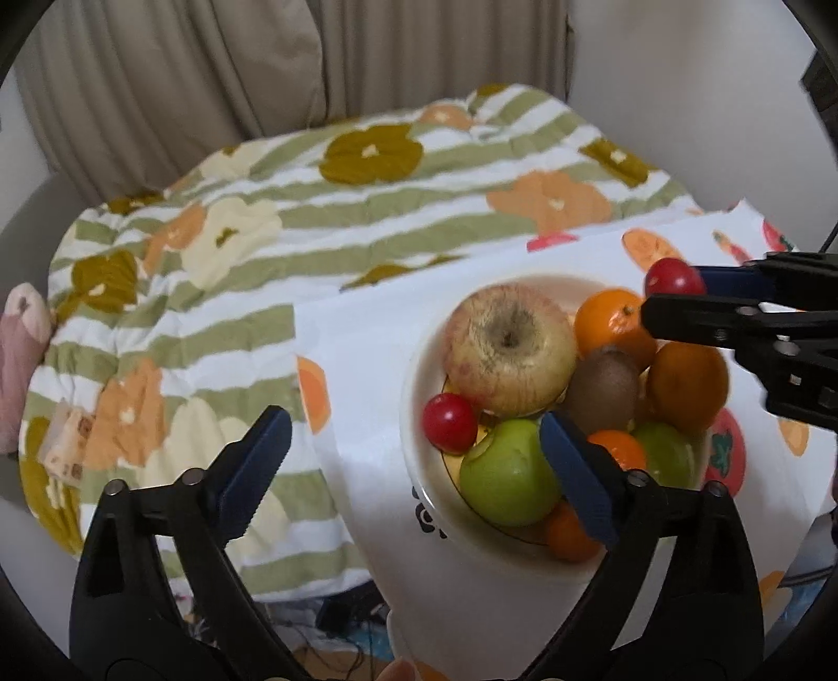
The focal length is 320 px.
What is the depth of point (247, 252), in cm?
56.6
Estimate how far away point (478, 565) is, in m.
0.135
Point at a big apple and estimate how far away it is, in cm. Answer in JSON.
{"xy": [510, 349], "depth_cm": 14.6}
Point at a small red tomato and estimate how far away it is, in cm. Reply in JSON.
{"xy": [449, 430], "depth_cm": 15.5}
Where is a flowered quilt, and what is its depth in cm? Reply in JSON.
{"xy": [315, 220], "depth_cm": 59.9}
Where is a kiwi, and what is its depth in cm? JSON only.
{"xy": [603, 388], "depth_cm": 13.0}
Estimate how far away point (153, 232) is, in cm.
66.2
